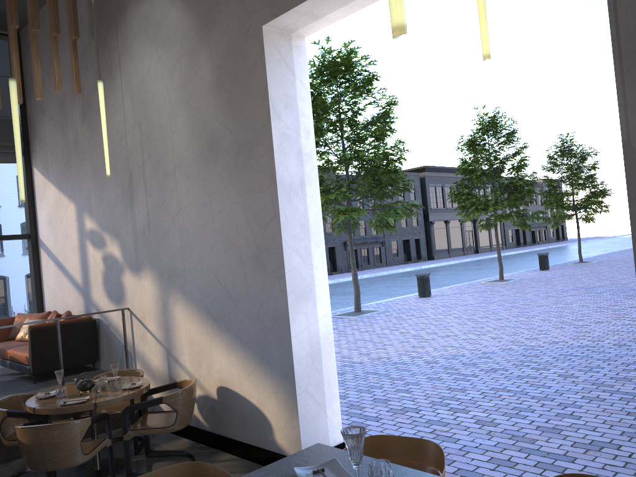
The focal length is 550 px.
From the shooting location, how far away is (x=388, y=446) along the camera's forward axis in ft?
8.03

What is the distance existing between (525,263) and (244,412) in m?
30.8

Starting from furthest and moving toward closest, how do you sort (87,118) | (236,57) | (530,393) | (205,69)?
1. (87,118)
2. (530,393)
3. (205,69)
4. (236,57)

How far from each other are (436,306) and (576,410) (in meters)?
9.73

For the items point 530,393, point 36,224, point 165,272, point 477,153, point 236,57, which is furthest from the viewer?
point 477,153

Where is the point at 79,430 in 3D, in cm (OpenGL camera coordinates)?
(-187, -151, -432)

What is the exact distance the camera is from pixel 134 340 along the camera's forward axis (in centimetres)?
671

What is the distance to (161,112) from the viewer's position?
234 inches

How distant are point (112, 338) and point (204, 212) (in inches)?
110

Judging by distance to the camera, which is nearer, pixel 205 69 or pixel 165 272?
pixel 205 69

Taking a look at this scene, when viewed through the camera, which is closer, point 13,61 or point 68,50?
point 13,61

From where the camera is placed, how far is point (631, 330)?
968 cm

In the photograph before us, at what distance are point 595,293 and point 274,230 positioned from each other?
519 inches

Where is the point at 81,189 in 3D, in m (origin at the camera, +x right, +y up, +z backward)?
(-3.27, 0.68, -7.62)

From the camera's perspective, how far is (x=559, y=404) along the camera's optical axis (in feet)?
19.9

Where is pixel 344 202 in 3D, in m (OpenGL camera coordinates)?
(1.89, 2.56, -39.50)

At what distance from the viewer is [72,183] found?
25.7ft

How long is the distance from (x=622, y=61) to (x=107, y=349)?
6.71m

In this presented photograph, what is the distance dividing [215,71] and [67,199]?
4039mm

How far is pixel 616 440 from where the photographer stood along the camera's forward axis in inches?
194

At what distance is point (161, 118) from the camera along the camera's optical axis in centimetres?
594

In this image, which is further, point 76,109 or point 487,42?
point 76,109

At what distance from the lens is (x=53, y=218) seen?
8479mm
